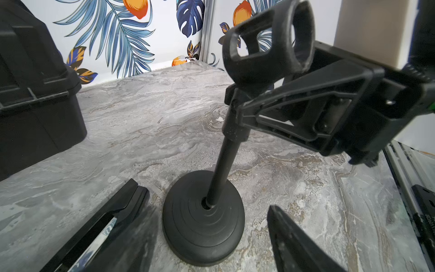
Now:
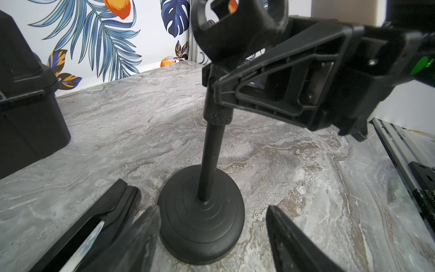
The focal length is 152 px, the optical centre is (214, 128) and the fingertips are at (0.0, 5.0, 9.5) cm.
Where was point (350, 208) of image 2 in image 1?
[347, 226]
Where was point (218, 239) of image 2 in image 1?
[218, 245]
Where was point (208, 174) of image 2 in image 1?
[218, 183]
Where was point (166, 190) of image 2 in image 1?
[172, 193]
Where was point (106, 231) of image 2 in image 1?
[118, 228]
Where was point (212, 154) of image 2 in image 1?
[225, 166]
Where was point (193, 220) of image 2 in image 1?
[196, 224]
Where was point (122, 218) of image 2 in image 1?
[132, 216]
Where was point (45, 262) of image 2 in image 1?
[67, 249]
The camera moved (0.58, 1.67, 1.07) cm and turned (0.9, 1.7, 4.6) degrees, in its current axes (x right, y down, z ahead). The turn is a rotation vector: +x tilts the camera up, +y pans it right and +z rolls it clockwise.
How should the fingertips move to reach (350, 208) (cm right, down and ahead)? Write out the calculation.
Same point in image 1: (347, 226)
Lens distortion: small
Corrected for the turn = (347, 226) rotated by (-0.9, -1.7, -4.6) degrees = (348, 216)
Disparity in y = 216 − 208 = 8 px, too small to triangulate
Estimated depth ≈ 23.6 cm
Right of the camera ≈ 21.2 cm
Down from the camera ≈ 11.6 cm
From the fingertips = (right, down, depth) − fingertips = (21.2, 11.6, 23.6) − (0.0, 5.0, 9.5) = (21.2, 6.6, 14.1) cm
Between the fingers? no
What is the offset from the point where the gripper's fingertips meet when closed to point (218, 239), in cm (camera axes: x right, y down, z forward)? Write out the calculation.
Same point in image 1: (218, 245)
Lens distortion: small
Corrected for the turn = (218, 245) rotated by (-0.9, -1.7, -4.6) degrees = (223, 248)
Disparity in y = 248 − 239 = 9 px, too small to triangulate
Estimated depth ≈ 17.0 cm
Right of the camera ≈ 0.5 cm
Down from the camera ≈ 11.7 cm
From the fingertips = (right, down, depth) − fingertips = (0.5, 11.7, 17.0) − (0.0, 5.0, 9.5) = (0.5, 6.7, 7.5) cm
Between the fingers? no
